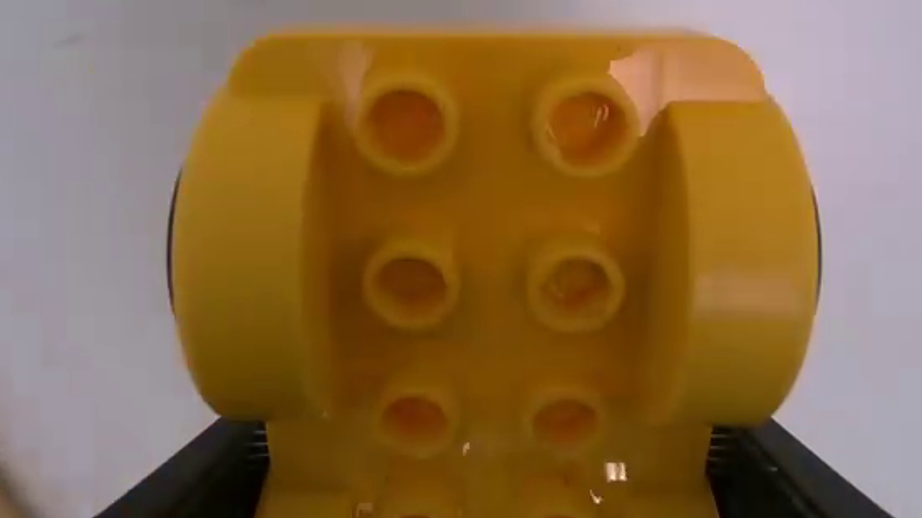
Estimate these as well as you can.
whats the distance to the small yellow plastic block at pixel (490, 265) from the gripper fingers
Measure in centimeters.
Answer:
approx. 3.8 cm
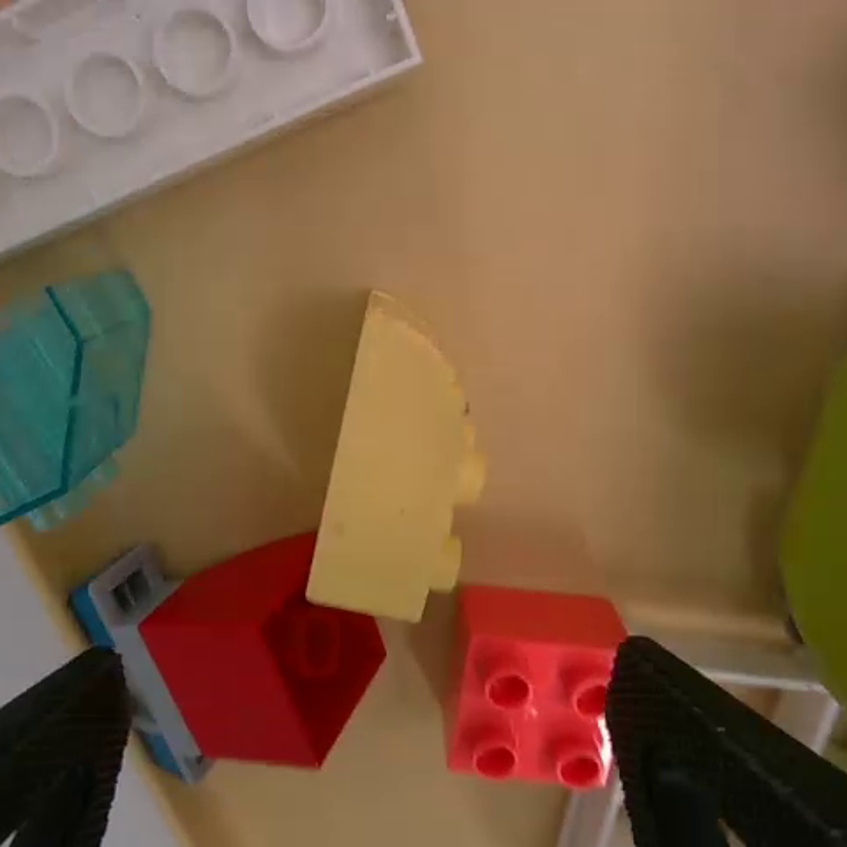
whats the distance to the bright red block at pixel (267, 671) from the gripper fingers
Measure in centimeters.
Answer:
approx. 3.6 cm
